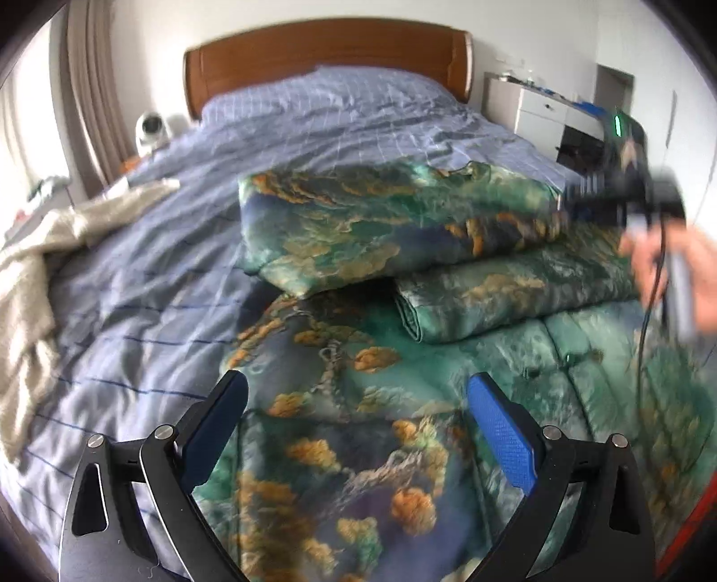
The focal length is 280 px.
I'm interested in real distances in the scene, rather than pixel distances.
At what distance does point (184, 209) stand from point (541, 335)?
45.2 centimetres

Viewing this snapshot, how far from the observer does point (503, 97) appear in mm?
1264

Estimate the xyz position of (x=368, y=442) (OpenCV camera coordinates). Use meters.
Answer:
(0.006, 0.072, 0.122)

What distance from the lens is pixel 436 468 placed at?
11.1 centimetres

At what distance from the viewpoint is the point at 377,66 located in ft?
3.90

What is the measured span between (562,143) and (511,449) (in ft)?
7.28

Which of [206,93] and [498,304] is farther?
[206,93]

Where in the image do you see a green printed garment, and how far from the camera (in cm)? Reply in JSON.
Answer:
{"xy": [340, 403], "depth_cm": 13.9}

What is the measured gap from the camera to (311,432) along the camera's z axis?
12.5 centimetres

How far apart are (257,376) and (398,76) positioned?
1525 mm

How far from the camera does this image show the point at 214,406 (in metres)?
0.08

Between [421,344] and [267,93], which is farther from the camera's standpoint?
[267,93]

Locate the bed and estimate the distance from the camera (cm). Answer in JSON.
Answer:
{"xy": [134, 278], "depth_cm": 25.0}

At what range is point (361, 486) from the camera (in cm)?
10.5

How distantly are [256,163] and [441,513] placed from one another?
556mm

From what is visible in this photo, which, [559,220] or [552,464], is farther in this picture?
[559,220]

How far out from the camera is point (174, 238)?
11.66 inches

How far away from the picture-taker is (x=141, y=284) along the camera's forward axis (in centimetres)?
24.4

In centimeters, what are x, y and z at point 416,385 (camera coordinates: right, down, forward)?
(3.4, 5.0, 14.9)
